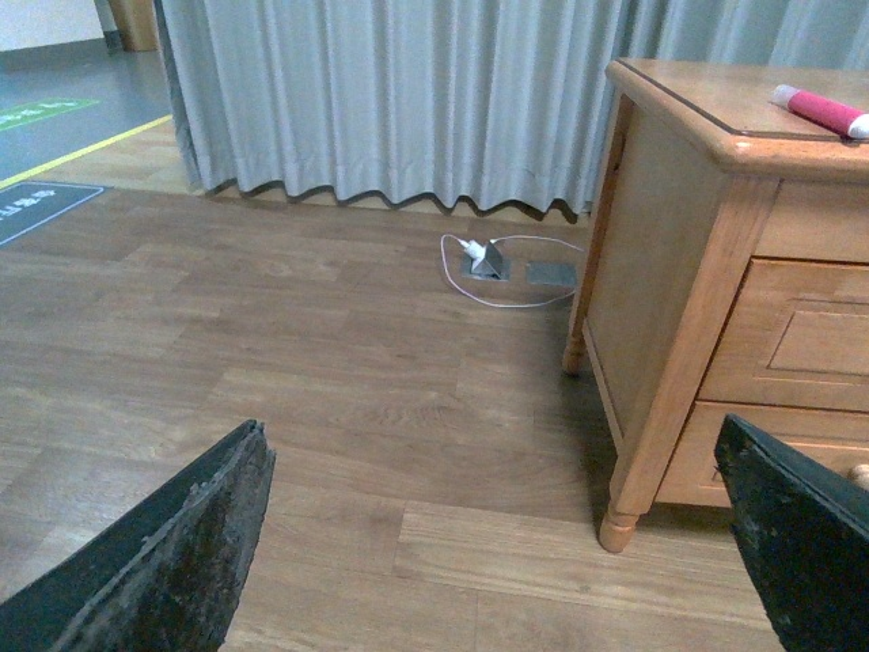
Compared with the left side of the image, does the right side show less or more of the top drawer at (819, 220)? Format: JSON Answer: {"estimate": "more"}
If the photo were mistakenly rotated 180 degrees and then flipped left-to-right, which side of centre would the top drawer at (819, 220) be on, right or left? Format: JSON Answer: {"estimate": "right"}
